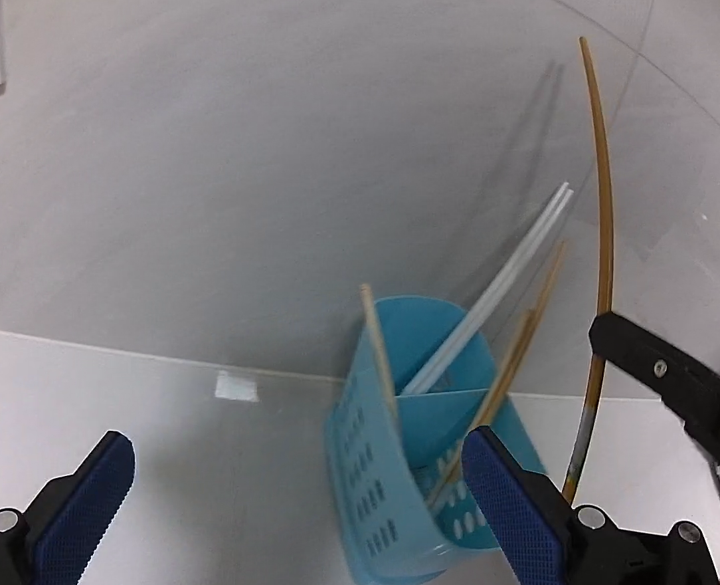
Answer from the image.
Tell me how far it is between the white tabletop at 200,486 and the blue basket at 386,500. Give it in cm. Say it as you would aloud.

fourteen centimetres

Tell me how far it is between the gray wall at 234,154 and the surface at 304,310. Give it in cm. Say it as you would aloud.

thirteen centimetres

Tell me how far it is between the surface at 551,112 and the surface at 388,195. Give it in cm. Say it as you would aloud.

twelve centimetres

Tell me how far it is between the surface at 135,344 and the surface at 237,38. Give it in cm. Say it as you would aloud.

twenty-five centimetres

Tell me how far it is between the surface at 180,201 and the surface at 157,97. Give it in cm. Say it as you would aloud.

seven centimetres

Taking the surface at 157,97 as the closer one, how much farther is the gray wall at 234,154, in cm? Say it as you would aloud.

three centimetres

